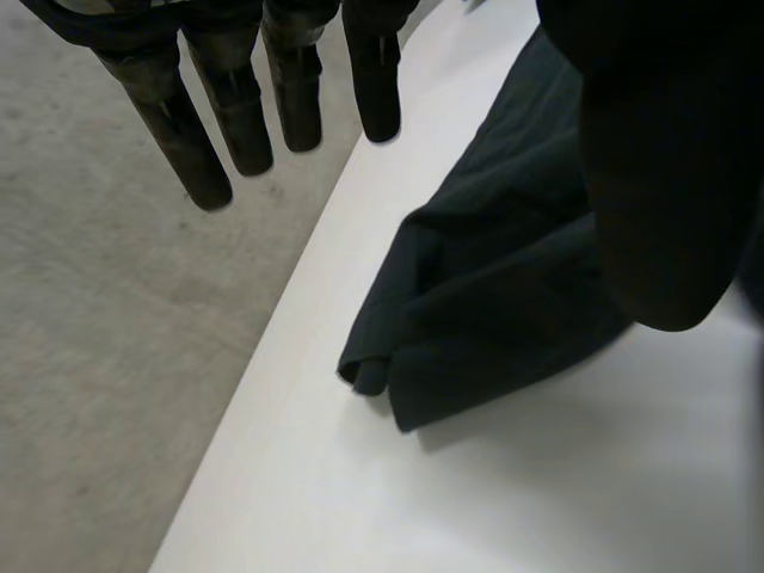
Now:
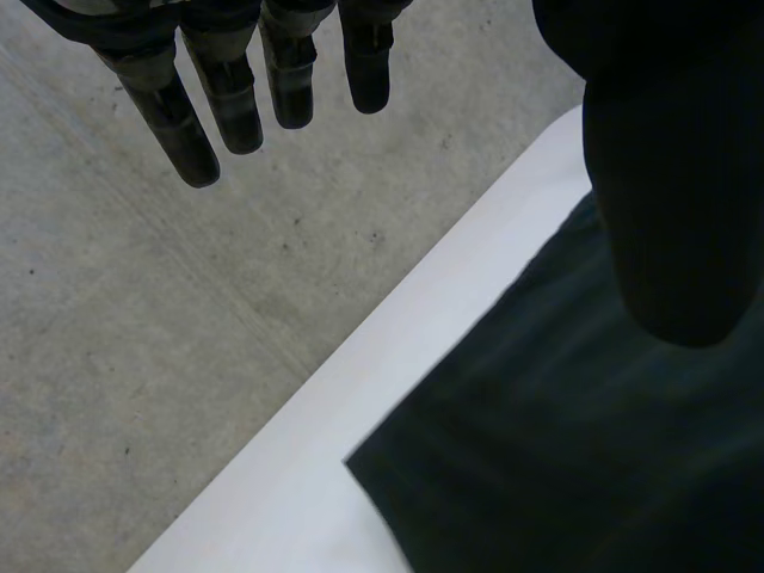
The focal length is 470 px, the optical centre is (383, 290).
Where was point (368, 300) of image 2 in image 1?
[287, 256]
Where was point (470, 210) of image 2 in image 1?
[360, 140]
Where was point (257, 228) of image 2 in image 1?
[144, 213]
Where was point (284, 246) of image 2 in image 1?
[182, 225]
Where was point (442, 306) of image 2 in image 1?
[368, 231]
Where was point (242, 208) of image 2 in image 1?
[120, 195]
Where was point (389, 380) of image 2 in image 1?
[342, 316]
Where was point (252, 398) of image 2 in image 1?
[201, 390]
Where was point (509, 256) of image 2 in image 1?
[417, 162]
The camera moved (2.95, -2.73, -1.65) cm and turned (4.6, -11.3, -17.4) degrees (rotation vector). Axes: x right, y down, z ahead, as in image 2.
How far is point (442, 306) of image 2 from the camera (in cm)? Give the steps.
Same point in image 1: (368, 231)
Lens distortion: small
Corrected for the turn = (368, 231) rotated by (-4.6, 11.3, 17.4) degrees = (473, 280)
Shift in x = 473 - 442 = 31 px
Pixels from centre = 473 - 383 = 90 px
Depth = (focal length × move right - pixels from centre × move ahead) / shift = (470 × 2.95 - 90 × (-1.65)) / 31 = (1386.5 - (-148.5)) / 31 = 1535 / 31 = 49.5 cm
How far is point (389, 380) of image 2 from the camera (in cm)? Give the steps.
Same point in image 1: (342, 316)
Lens distortion: small
Corrected for the turn = (342, 316) rotated by (-4.6, 11.3, 17.4) degrees = (422, 354)
Shift in x = 422 - 389 = 33 px
Pixels from centre = 422 - 383 = 39 px
Depth = (focal length × move right - pixels from centre × move ahead) / shift = (470 × 2.95 - 39 × (-1.65)) / 33 = (1386.5 - (-64.35)) / 33 = 1450.85 / 33 = 44.0 cm
